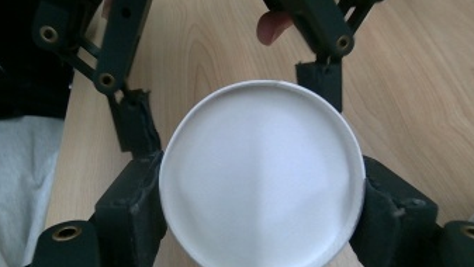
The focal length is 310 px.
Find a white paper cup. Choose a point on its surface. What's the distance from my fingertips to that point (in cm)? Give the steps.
Where the fingertips would meet: pixel (249, 180), depth ≈ 11.2 cm
White paper cup: pixel (262, 172), depth ≈ 8.4 cm
Forward = object depth − fingertip depth = 8.4 − 11.2 = -2.8 cm
Right of the fingertips ≈ 0.1 cm
Down from the fingertips ≈ -0.4 cm
Distance = √(forward² + right² + down²) = √((-2.8)² + 0.1² + (-0.4)²) = 2.8 cm
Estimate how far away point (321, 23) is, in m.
0.11
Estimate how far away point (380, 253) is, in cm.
7.7
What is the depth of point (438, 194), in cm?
19.8
